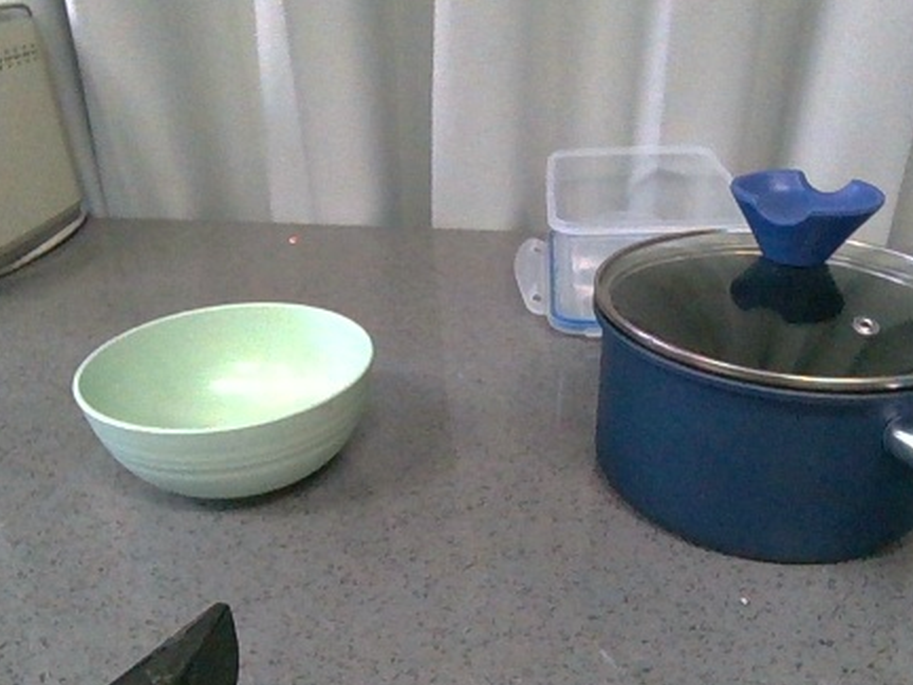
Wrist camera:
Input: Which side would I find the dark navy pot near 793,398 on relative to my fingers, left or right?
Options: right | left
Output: right
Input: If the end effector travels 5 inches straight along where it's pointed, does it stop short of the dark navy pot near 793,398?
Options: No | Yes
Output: Yes
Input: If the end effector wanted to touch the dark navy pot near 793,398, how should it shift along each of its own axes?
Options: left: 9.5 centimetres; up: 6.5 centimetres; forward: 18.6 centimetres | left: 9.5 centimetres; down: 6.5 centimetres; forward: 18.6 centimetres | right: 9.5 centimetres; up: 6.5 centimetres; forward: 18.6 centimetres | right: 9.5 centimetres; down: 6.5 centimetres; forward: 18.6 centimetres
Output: right: 9.5 centimetres; down: 6.5 centimetres; forward: 18.6 centimetres
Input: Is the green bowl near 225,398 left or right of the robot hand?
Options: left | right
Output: left
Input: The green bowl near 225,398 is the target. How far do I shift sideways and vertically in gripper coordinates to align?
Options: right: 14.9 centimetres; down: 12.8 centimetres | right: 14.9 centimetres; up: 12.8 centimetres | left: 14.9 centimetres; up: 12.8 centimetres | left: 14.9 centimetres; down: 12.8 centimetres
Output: left: 14.9 centimetres; down: 12.8 centimetres
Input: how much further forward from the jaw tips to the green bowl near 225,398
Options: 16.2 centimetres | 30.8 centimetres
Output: 30.8 centimetres
